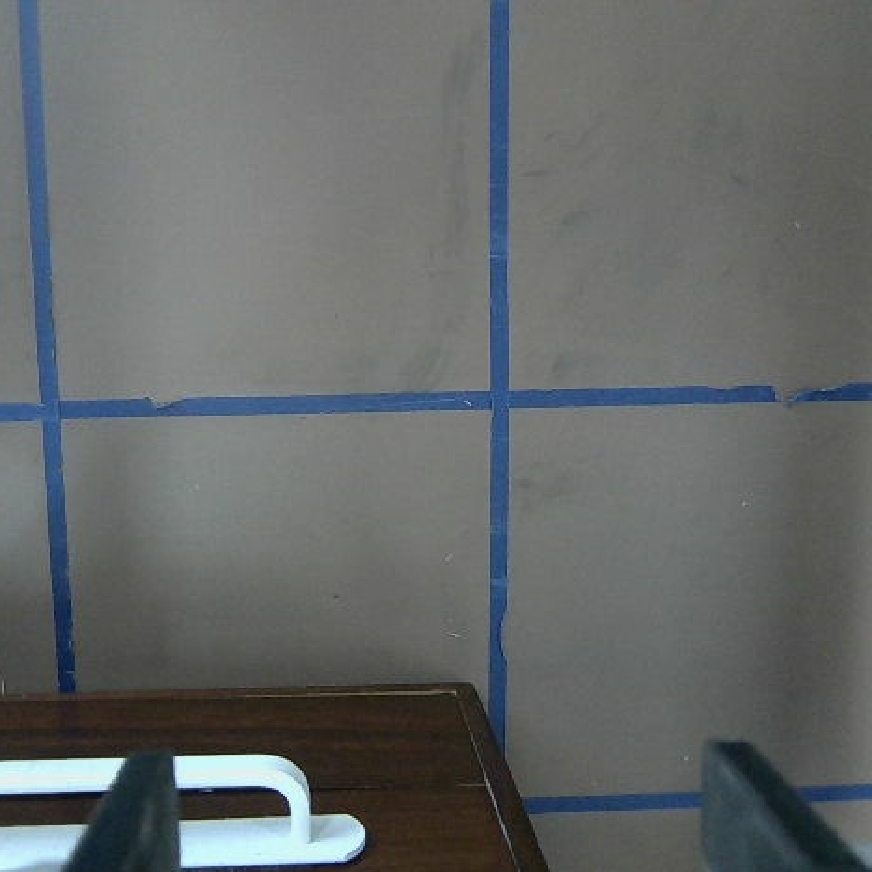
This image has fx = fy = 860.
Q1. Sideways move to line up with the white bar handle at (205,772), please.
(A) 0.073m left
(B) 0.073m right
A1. A

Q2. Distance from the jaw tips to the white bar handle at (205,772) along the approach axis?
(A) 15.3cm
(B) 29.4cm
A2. A

